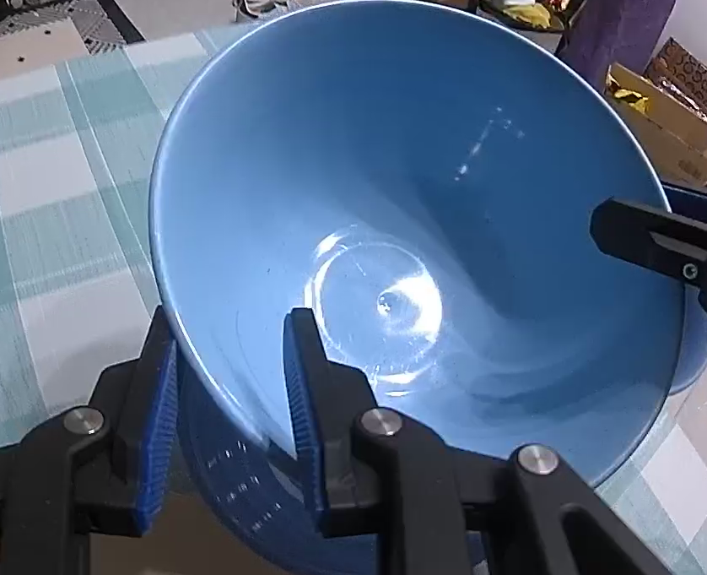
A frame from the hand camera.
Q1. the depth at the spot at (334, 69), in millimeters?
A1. Approximately 195 mm.

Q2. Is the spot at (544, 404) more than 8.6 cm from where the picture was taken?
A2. Yep.

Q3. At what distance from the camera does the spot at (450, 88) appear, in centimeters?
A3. Approximately 22.2 cm.

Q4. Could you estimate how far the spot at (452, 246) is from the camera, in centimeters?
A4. Approximately 24.2 cm.

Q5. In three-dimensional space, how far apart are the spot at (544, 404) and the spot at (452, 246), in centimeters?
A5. Approximately 8.7 cm.

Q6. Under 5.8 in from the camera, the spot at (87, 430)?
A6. Yep.

